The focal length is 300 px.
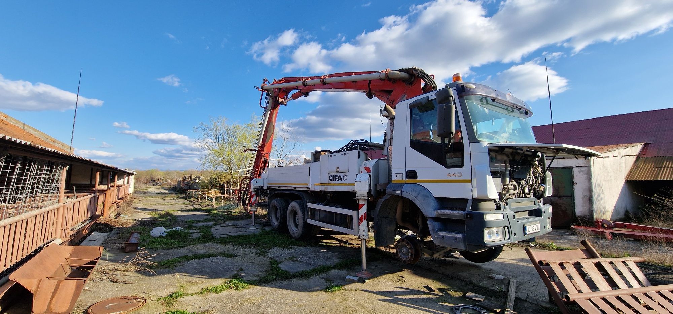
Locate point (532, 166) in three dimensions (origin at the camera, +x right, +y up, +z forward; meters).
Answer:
(2.98, -0.14, 4.58)

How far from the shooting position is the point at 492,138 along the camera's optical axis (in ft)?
14.0

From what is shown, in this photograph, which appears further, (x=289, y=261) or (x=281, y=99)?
(x=281, y=99)

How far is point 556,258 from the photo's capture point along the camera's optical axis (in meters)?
4.09

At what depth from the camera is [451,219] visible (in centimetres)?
421

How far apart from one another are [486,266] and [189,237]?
7450mm

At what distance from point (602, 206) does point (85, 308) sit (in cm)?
1419

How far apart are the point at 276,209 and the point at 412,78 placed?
5790 millimetres

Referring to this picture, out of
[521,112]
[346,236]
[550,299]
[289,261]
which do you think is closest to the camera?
[550,299]

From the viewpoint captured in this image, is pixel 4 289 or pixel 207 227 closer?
pixel 4 289

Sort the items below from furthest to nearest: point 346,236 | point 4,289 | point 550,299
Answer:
point 346,236 > point 550,299 > point 4,289

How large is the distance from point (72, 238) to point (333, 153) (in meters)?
6.22

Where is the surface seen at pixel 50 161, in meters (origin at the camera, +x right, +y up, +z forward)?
(-6.27, -0.11, 6.62)

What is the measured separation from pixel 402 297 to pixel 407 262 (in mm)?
690

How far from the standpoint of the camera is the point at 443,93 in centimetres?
415

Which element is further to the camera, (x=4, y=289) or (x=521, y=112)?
(x=521, y=112)

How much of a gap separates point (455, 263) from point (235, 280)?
13.5 ft

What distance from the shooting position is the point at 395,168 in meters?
5.20

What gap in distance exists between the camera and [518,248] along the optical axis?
7.16 meters

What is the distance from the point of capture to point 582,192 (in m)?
10.3

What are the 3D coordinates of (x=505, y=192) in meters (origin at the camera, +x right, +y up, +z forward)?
(2.37, -0.50, 4.22)

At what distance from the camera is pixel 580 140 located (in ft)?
53.6

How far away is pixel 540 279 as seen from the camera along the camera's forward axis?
499cm
